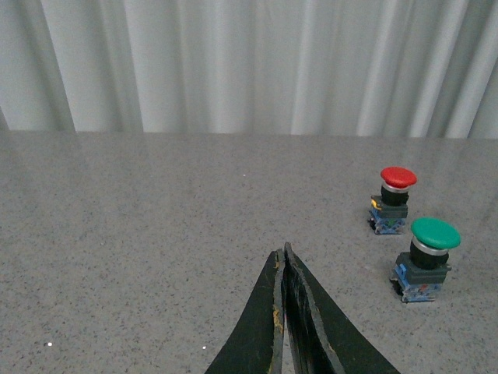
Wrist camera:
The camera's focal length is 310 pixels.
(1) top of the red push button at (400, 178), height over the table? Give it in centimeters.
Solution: 7.7 centimetres
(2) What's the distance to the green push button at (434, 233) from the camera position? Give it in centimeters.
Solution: 26.0 centimetres
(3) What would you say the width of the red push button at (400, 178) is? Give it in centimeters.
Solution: 3.6 centimetres
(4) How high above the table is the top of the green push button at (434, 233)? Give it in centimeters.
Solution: 7.5 centimetres
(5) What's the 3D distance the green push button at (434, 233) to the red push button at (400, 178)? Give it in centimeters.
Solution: 9.9 centimetres
